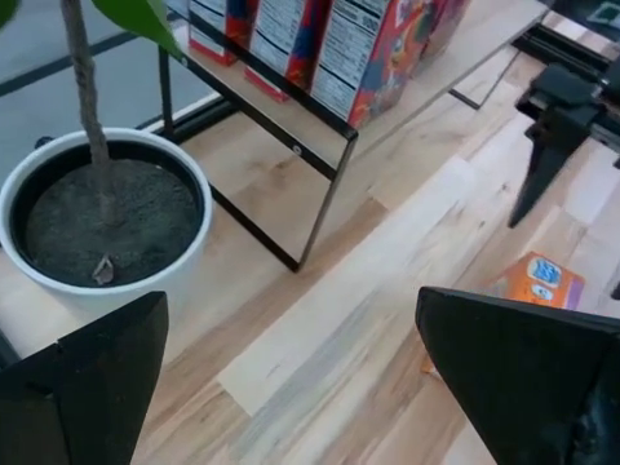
- wrist-cam fingertip alignment to the red box at 376,34: 63 mm right, 84 mm up
- side offset from the gripper to the white pot at 96,299: 99 mm left
- lateral and vertical fingertip move to the plant pot at 61,155: 145 mm left, 9 mm up
